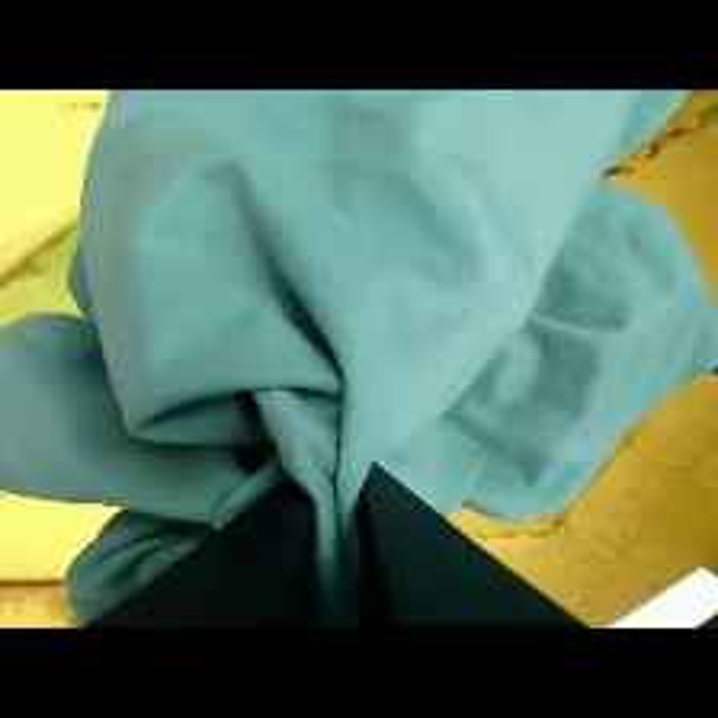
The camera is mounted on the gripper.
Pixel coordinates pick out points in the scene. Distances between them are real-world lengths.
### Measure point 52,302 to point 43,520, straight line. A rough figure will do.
9 cm.

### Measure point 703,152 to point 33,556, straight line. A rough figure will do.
34 cm.

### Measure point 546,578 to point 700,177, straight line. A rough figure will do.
20 cm.

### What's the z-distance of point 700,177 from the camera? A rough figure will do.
36 cm.

